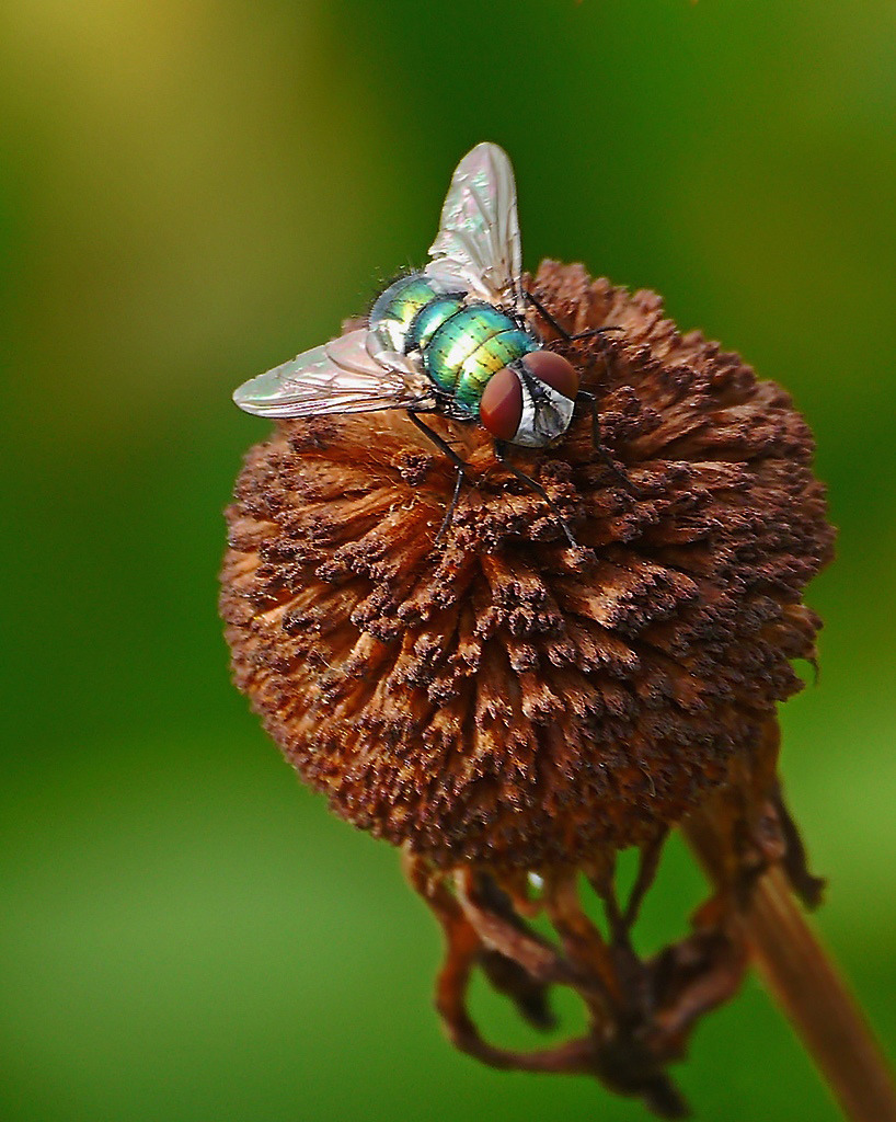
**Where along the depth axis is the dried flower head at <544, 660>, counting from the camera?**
5 cm

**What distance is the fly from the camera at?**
6 cm

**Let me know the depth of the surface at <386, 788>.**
5 cm

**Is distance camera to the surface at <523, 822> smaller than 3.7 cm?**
no

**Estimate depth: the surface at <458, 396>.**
5 cm

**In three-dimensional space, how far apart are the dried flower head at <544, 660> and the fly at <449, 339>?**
1 cm

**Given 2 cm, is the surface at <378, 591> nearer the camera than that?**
no

